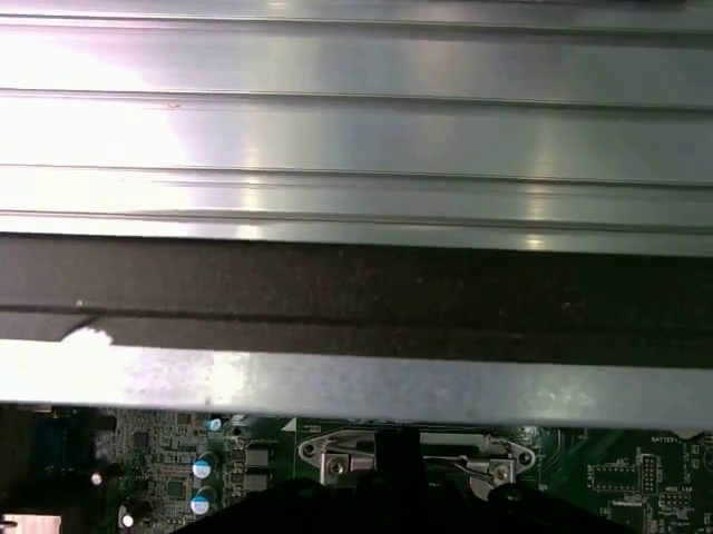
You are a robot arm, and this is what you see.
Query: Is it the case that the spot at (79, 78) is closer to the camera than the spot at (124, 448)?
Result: no
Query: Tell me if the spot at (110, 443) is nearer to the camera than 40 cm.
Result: yes
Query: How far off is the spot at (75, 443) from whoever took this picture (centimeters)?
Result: In this image, the depth of the spot at (75, 443) is roughly 19 cm.
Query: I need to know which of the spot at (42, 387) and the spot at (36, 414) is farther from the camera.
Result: Of the spot at (42, 387) and the spot at (36, 414), the one sitting further away is the spot at (36, 414).
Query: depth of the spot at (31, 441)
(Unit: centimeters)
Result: The range from the camera to the spot at (31, 441) is 18 cm.
